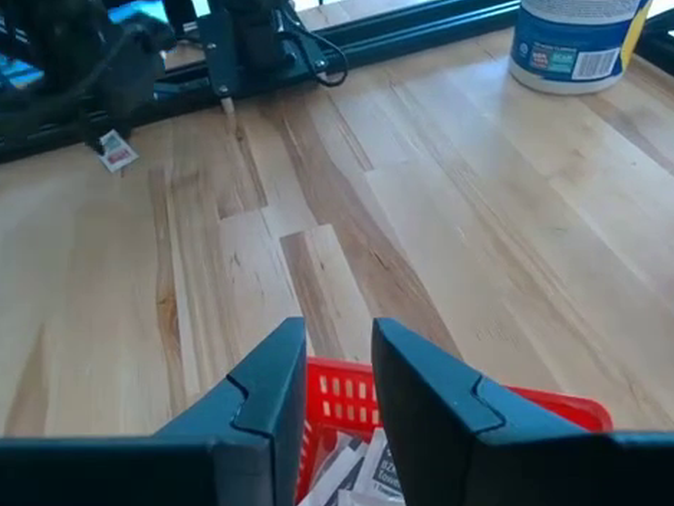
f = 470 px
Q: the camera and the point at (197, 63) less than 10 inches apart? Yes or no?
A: No.
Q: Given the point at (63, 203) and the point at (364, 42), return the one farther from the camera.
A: The point at (364, 42).
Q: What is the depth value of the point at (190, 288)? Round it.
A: ~14 inches.
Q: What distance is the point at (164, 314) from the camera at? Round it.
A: ~13 inches.
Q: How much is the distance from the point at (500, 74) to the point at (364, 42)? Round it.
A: ~6 inches.
